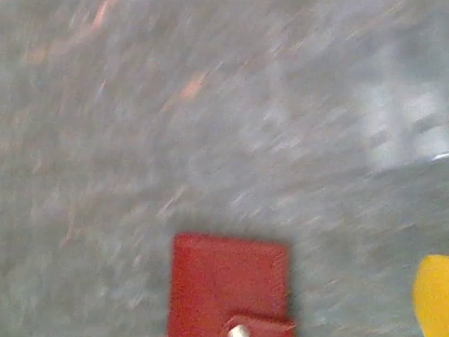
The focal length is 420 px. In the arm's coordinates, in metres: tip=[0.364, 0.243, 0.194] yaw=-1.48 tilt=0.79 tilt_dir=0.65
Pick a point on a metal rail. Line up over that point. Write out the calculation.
Metal rail: pixel (432, 111)
Spot straight below the gripper: (341, 229)
Offset right in the picture: about 0.053 m
Offset up in the picture: about 0.064 m
Picture right, in the arm's axes = (cos(yaw), sin(yaw)) = (cos(-1.48), sin(-1.48)) = (0.091, -0.996)
Picture up, in the arm's axes = (-sin(yaw), cos(yaw)) = (0.996, 0.091)
Move = offset right * picture right + offset up * picture up = 0.053 * (0.091, -0.996) + 0.064 * (0.996, 0.091) = (0.069, -0.047) m
Goal = tip + move = (0.364, 0.243) + (0.069, -0.047) = (0.433, 0.196) m
Distance to move = sqrt(0.069^2 + (-0.047)^2) = 0.083 m
Lined up before moving (within 0.02 m)? 0.083 >= 0.02, so no
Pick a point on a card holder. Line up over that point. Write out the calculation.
Card holder: pixel (229, 306)
Spot straight below the gripper: (341, 229)
Offset right in the picture: about -0.067 m
Offset up in the picture: about -0.047 m
Picture right, in the arm's axes = (cos(yaw), sin(yaw)) = (cos(-1.48), sin(-1.48)) = (0.091, -0.996)
Picture up, in the arm's axes = (-sin(yaw), cos(yaw)) = (0.996, 0.091)
Move = offset right * picture right + offset up * picture up = -0.067 * (0.091, -0.996) + (-0.047) * (0.996, 0.091) = (-0.053, 0.062) m
Goal = tip + move = (0.364, 0.243) + (-0.053, 0.062) = (0.311, 0.305) m
Distance to move = sqrt((-0.053)^2 + 0.062^2) = 0.082 m
Lined up before moving (within 0.02 m)? 0.082 >= 0.02, so no
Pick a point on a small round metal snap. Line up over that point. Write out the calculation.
Small round metal snap: pixel (237, 334)
Spot straight below the gripper: (341, 229)
Offset right in the picture: about -0.061 m
Offset up in the picture: about -0.062 m
Picture right, in the arm's axes = (cos(yaw), sin(yaw)) = (cos(-1.48), sin(-1.48)) = (0.091, -0.996)
Picture up, in the arm's axes = (-sin(yaw), cos(yaw)) = (0.996, 0.091)
Move = offset right * picture right + offset up * picture up = -0.061 * (0.091, -0.996) + (-0.062) * (0.996, 0.091) = (-0.067, 0.055) m
Goal = tip + move = (0.364, 0.243) + (-0.067, 0.055) = (0.297, 0.298) m
Distance to move = sqrt((-0.067)^2 + 0.055^2) = 0.087 m
Lined up before moving (within 0.02 m)? 0.087 >= 0.02, so no
